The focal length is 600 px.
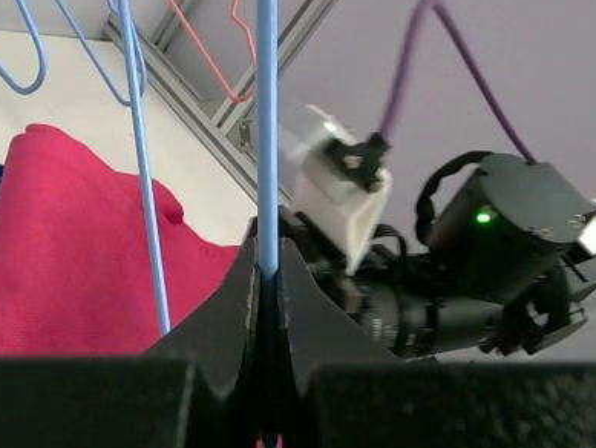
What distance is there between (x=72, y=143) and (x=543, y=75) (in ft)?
2.160

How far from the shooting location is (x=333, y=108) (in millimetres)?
962

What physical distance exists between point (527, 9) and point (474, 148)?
0.667 ft

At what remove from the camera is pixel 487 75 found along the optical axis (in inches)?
33.30

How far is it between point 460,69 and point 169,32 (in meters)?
0.578

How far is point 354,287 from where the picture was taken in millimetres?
279

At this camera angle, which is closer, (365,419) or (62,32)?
(365,419)

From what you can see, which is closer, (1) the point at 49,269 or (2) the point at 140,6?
(1) the point at 49,269

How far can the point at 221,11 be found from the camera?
107.8cm

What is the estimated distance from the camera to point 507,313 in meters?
0.351

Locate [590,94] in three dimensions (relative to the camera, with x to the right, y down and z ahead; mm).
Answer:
(386, -172, 789)

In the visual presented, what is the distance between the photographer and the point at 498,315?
33.7 centimetres

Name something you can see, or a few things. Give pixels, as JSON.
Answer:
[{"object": "blue hanger", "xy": [268, 100]}]

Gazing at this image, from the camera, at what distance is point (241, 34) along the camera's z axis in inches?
42.02

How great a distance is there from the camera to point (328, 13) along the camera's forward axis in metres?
0.860

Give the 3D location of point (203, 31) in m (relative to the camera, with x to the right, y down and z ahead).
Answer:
(-0.181, -0.366, 1.110)

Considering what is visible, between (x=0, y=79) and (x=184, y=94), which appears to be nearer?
(x=0, y=79)

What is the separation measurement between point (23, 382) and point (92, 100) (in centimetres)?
90.2
